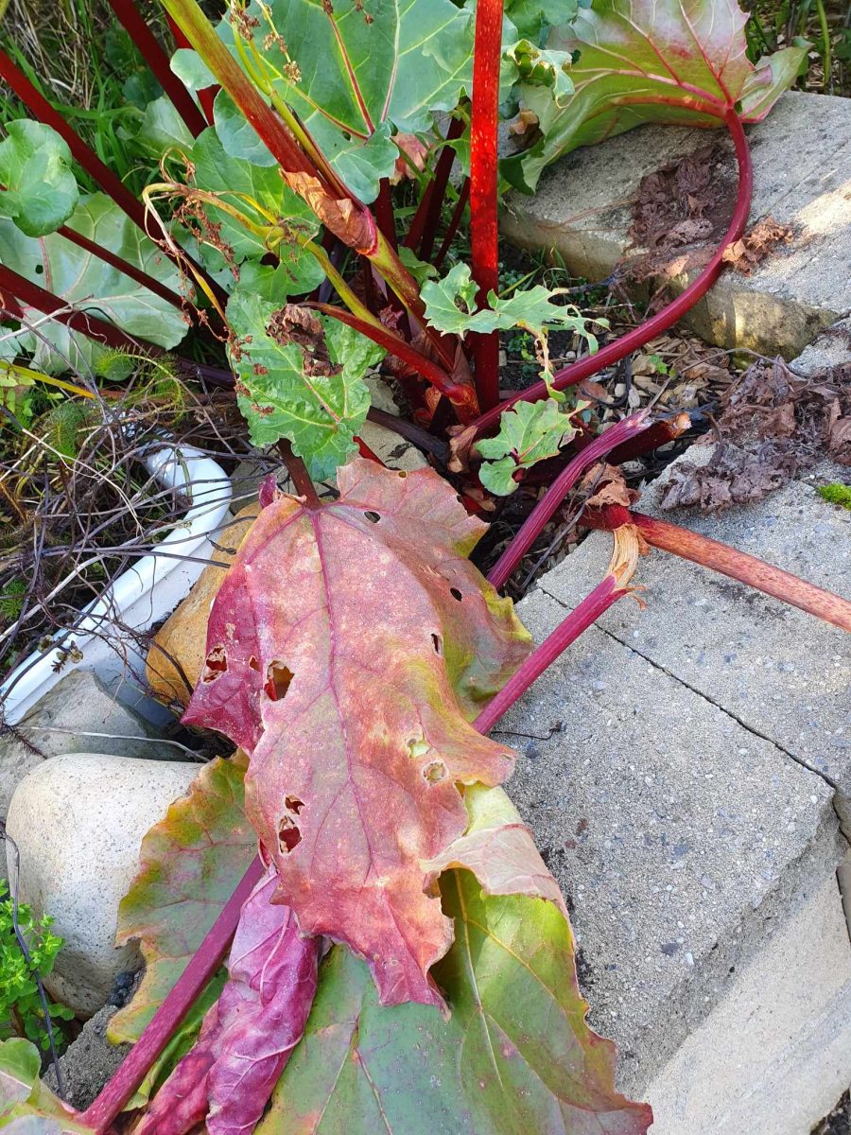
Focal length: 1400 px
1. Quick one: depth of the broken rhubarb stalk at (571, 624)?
91.6 centimetres
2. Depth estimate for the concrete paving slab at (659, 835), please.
85.7 centimetres
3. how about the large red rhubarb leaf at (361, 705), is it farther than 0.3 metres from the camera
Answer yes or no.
yes
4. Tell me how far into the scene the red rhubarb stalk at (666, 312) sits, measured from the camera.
106.3 centimetres
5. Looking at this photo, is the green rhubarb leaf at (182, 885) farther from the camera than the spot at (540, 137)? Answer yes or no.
no
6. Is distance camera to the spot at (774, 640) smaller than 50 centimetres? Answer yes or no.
no
